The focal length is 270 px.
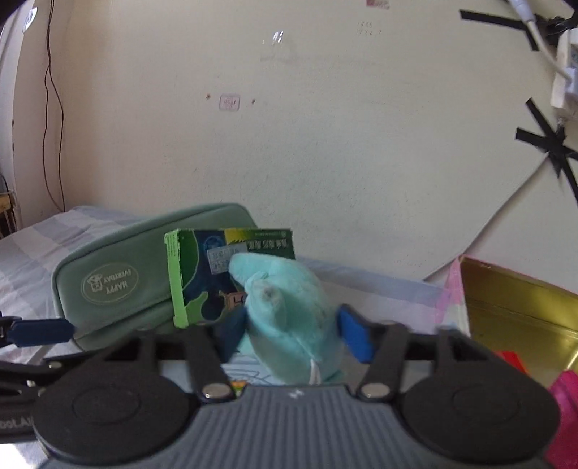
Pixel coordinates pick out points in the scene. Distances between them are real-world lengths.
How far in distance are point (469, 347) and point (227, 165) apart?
35.2 cm

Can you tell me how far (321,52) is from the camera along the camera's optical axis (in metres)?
0.265

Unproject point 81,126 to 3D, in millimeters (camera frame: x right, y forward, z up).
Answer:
(-435, 378, 248)

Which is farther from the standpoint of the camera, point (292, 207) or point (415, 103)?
point (292, 207)

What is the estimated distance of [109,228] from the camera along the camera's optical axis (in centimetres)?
39.9

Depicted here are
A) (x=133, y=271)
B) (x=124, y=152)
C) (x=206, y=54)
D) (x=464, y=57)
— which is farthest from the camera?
(x=124, y=152)

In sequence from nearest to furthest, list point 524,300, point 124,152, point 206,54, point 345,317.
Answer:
1. point 345,317
2. point 524,300
3. point 206,54
4. point 124,152

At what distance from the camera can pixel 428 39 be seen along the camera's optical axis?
224 millimetres

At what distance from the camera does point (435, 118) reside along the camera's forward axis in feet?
0.876

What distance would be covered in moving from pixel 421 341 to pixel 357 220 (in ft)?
0.905

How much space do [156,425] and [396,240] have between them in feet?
1.127

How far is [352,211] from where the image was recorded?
0.340 metres

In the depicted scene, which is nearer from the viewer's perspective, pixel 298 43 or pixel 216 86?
pixel 298 43

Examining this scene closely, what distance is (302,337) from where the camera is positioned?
0.379 ft

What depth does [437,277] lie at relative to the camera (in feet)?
1.132

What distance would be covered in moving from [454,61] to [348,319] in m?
0.332

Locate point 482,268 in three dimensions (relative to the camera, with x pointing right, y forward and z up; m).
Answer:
(0.224, 0.268, -0.024)

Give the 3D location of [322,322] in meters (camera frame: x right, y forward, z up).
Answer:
(0.013, 0.120, -0.034)

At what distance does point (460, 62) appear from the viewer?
0.741ft

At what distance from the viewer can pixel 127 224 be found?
0.422 meters

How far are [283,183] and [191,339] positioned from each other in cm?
29.2

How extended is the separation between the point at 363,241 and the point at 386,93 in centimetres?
19.5
